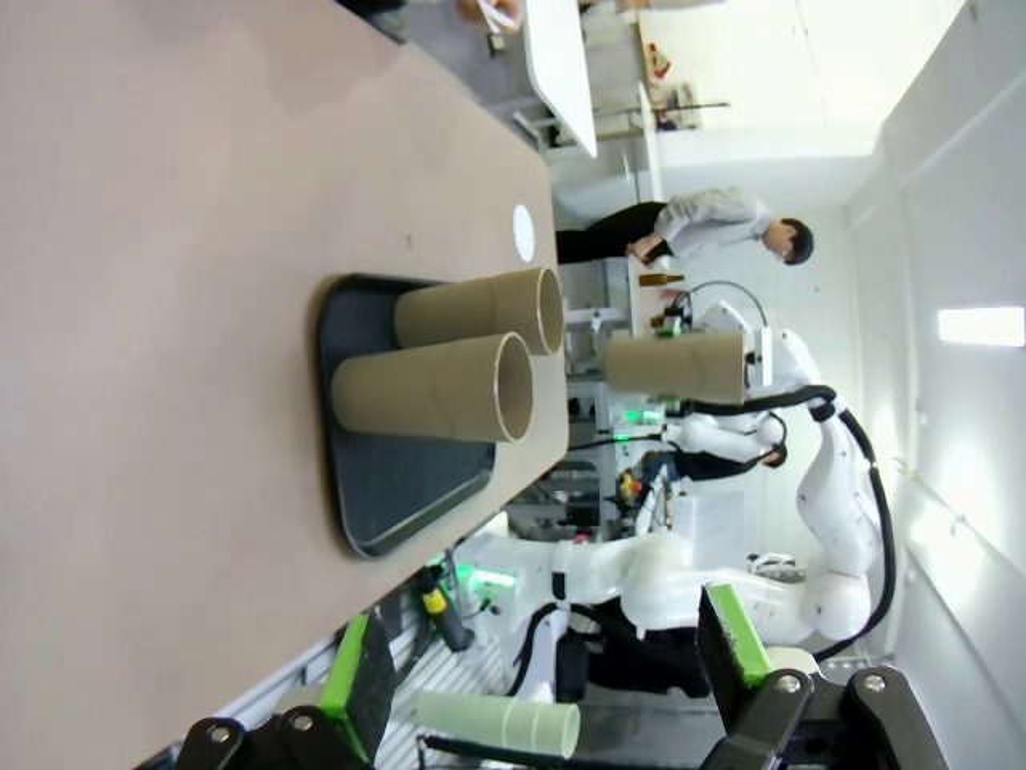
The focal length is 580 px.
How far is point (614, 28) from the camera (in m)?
3.40
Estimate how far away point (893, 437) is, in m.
3.75
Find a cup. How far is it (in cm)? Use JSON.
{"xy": [521, 303], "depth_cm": 51.7}
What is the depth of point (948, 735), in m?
2.45
